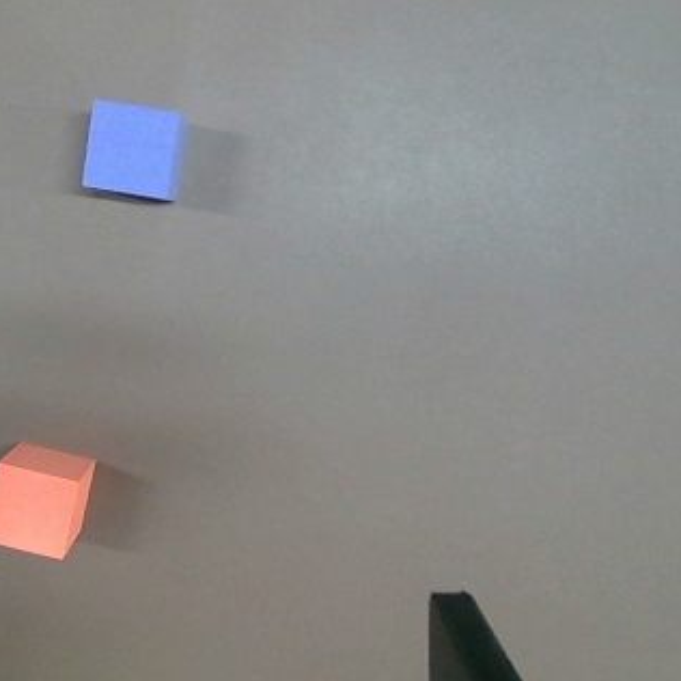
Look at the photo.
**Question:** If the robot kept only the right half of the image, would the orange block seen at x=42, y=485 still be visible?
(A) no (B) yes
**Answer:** A

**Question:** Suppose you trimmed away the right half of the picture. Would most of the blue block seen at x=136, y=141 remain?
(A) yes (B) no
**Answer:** A

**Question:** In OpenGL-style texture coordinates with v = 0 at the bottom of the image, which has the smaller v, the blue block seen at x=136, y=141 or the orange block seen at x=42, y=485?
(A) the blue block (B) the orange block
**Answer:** B

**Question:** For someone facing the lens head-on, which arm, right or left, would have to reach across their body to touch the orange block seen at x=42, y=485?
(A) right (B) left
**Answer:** B

